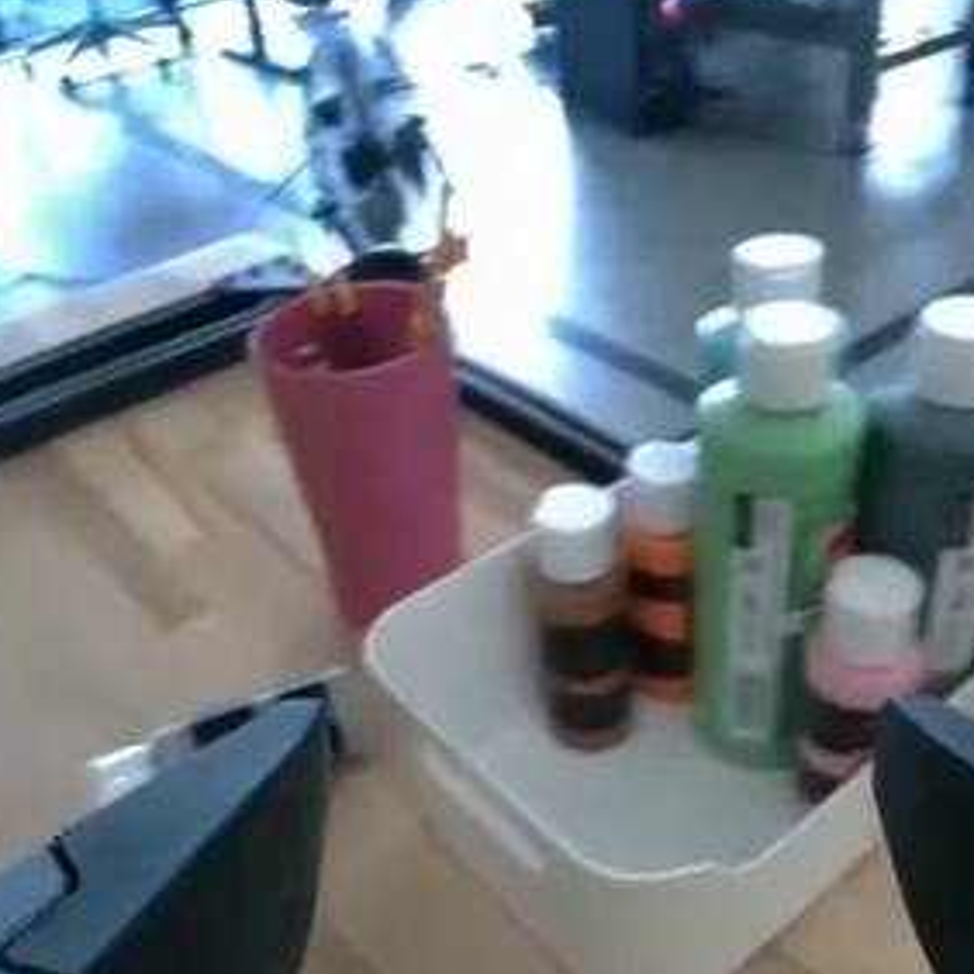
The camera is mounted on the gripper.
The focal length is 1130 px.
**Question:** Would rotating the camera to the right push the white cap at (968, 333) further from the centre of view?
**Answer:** no

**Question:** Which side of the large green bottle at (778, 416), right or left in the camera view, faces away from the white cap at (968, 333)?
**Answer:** left

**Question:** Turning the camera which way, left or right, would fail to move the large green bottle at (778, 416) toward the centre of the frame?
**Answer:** left

